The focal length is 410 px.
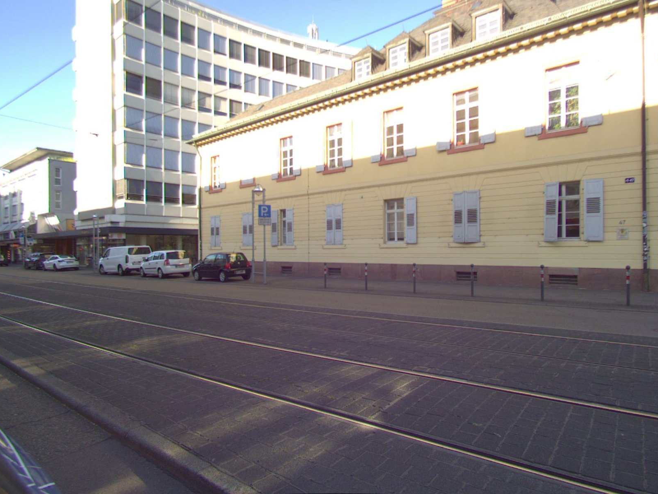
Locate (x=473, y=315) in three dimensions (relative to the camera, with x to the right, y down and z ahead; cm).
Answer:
(320, 149, 903)

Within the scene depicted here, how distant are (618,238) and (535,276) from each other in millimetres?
2833

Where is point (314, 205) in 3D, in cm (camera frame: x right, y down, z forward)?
(-77, -214, 2191)

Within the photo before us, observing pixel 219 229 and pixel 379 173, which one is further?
pixel 219 229

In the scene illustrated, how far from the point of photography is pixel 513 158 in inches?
598

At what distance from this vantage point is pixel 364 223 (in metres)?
19.7

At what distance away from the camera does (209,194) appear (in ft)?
92.8

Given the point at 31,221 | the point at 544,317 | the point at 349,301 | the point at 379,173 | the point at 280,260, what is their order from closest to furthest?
the point at 544,317 < the point at 349,301 < the point at 379,173 < the point at 280,260 < the point at 31,221

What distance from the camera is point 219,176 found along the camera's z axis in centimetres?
2761

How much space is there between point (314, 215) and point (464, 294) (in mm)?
10560

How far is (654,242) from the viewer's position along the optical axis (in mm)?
12514

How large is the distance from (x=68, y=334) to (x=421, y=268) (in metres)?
13.5

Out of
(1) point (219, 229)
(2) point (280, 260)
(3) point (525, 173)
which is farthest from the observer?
(1) point (219, 229)

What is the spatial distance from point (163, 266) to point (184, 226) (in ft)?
61.6

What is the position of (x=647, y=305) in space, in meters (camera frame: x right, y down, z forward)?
(7.97, 1.43, 10.07)

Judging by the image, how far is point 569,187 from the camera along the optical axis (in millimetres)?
15934

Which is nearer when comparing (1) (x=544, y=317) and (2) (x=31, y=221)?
(1) (x=544, y=317)

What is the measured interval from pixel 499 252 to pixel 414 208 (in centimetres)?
407

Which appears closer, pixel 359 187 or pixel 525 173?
pixel 525 173

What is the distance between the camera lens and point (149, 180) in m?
39.3

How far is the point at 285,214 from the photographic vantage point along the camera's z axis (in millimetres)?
24111

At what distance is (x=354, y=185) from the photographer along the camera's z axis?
20.0m

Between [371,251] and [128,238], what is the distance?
34465 millimetres
